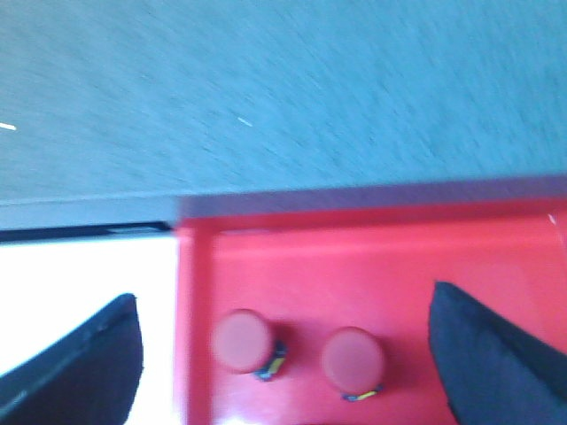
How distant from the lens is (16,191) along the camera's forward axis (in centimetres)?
29.6

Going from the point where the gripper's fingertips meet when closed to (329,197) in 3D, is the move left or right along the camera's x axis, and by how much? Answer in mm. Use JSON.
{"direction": "right", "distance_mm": 30}

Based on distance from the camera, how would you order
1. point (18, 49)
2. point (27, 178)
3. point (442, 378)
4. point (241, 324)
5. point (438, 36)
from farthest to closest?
1. point (18, 49)
2. point (438, 36)
3. point (27, 178)
4. point (241, 324)
5. point (442, 378)

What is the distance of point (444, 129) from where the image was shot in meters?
0.290

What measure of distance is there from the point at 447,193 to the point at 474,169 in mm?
25

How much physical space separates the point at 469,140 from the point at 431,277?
115 millimetres

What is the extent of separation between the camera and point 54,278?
0.371 m

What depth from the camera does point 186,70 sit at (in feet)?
1.067

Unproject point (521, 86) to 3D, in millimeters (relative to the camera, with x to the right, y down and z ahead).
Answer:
(163, -79, 298)

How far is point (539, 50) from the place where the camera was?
0.309 metres

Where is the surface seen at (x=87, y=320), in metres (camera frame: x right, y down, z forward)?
(-0.043, 0.026, 0.097)

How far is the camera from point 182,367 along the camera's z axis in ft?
1.000

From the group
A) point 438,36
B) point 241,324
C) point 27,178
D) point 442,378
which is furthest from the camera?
point 438,36

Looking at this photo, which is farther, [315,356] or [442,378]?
[315,356]

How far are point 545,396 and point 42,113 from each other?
343mm

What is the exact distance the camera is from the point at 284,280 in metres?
0.352

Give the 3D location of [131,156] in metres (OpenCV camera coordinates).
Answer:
(-0.102, -0.032, 0.300)

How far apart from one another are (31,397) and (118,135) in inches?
10.30

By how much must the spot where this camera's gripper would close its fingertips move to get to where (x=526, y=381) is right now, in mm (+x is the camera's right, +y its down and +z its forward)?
(38, -2, -43)

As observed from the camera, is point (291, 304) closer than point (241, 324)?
No

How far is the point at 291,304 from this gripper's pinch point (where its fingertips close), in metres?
0.233

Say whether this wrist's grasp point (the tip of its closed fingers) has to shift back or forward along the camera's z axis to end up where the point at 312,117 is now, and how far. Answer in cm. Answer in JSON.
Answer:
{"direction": "forward", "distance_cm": 18.5}

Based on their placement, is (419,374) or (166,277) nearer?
(419,374)

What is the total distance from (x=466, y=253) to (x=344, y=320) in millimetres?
111

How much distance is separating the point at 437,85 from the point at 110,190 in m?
0.234

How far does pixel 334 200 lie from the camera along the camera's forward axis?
0.304 metres

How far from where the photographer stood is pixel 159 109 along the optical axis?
0.314m
